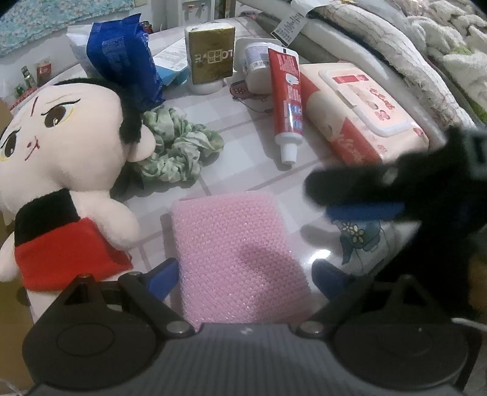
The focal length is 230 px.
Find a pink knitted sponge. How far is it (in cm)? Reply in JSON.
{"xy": [237, 244], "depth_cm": 13.7}
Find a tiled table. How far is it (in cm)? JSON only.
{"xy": [253, 152], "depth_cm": 22.3}
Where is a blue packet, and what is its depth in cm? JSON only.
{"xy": [122, 61], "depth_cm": 15.1}
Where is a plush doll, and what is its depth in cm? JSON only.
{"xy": [61, 158], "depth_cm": 10.2}
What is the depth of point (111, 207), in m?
0.123
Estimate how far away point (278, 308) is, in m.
0.122
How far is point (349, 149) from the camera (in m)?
0.206
